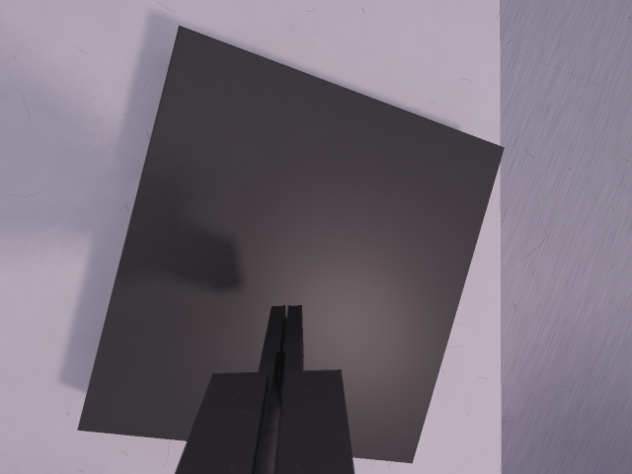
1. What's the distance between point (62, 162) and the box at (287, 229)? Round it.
11 cm
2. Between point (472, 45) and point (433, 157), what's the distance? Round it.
9 cm
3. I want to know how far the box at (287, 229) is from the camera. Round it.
20 cm
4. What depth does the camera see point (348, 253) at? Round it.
21 cm
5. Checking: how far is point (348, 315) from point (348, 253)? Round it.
3 cm
